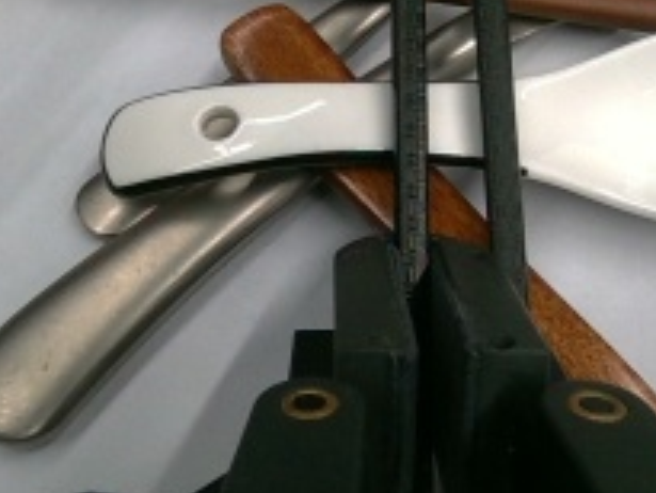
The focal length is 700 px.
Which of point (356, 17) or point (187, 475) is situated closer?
point (187, 475)

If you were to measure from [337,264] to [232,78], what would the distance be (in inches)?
2.05

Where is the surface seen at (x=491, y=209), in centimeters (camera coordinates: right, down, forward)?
(2.2, -0.5, 9.1)

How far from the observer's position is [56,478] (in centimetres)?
10.5

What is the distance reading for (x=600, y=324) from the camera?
116mm

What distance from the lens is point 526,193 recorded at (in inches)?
4.97

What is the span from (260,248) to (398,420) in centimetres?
5.3

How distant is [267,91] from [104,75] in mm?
42

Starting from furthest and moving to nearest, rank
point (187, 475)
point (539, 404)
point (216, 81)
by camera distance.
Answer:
point (216, 81), point (187, 475), point (539, 404)

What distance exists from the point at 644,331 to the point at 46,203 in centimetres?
10.6

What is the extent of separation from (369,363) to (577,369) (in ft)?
0.097

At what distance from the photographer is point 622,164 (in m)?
0.115

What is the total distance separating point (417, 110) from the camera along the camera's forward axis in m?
0.093

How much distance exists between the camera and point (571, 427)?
6.6cm

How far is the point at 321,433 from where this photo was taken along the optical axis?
66 millimetres

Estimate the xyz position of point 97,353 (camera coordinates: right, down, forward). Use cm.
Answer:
(-3.6, 1.7, 10.9)

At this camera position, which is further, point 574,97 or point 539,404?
point 574,97

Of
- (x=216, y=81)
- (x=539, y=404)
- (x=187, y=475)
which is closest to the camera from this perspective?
(x=539, y=404)

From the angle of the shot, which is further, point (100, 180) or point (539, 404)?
point (100, 180)

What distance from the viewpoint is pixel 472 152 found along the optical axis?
0.305 ft

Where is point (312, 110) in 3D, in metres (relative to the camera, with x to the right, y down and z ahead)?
(-0.002, -0.021, 0.110)

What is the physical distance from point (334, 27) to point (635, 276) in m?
0.073

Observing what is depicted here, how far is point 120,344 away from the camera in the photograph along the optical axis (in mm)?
110
